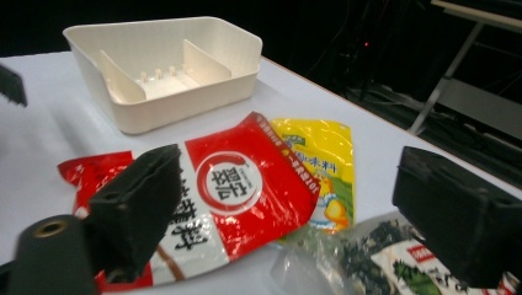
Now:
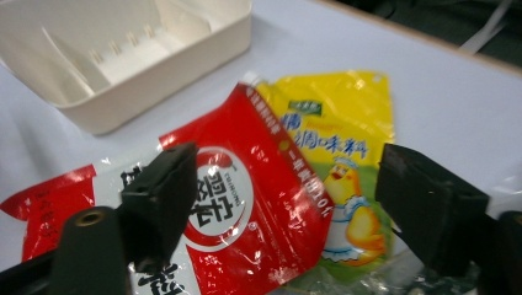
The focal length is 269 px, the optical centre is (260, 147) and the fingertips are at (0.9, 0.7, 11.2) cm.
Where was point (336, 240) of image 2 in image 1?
[318, 216]
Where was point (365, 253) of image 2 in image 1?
[336, 226]
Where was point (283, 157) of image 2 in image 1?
[285, 160]
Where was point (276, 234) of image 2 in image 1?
[279, 205]
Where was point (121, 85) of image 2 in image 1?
[165, 98]
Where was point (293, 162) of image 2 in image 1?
[292, 163]
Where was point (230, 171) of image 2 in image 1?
[244, 167]
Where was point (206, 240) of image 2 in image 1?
[226, 208]
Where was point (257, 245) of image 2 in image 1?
[266, 212]
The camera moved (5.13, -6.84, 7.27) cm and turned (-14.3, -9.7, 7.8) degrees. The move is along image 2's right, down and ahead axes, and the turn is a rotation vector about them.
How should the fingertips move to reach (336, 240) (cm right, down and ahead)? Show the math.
Same point in image 1: (318, 216)
Lens distortion: small
Without the rotation = (318, 216) rotated by (14.3, 9.7, -7.8) degrees = (370, 137)
Parallax in y = 137 - 240 = -103 px
Pixels from centre = 137 - 147 = -10 px
Depth = (focal length × move down - pixels from centre × move ahead) / parallax = (269 × (-6.84) - (-10) × 7.27) / (-103) = (-1839.96 - (-72.7)) / (-103) = -1767.26 / (-103) = 17.2 cm
Right of the camera = (x - centre x) × depth / focal length = (336 - 260) × 17.2 / 269 = 4.9 cm
Down from the camera = (y - centre y) × depth / focal length = (240 - 147) × 17.2 / 269 = 5.9 cm
Offset = (right, down, depth) - fingertips = (4.9, 5.9, 17.2) - (0.9, 0.7, 11.2) = (4.0, 5.2, 6.0) cm
Is that point where the fingertips would close? no
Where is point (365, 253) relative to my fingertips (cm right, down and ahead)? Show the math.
Same point in image 1: (336, 226)
Lens distortion: small
Without the rotation = (336, 226) rotated by (14.3, 9.7, -7.8) degrees = (390, 145)
Parallax in y = 145 - 253 = -108 px
Pixels from centre = 145 - 147 = -2 px
Depth = (focal length × move down - pixels from centre × move ahead) / parallax = (269 × (-6.84) - (-2) × 7.27) / (-108) = (-1839.96 - (-14.54)) / (-108) = -1825.42 / (-108) = 16.9 cm
Right of the camera = (x - centre x) × depth / focal length = (365 - 260) × 16.9 / 269 = 6.6 cm
Down from the camera = (y - centre y) × depth / focal length = (253 - 147) × 16.9 / 269 = 6.7 cm
Offset = (right, down, depth) - fingertips = (6.6, 6.7, 16.9) - (0.9, 0.7, 11.2) = (5.7, 6.0, 5.7) cm
Is that point where the fingertips would close? no
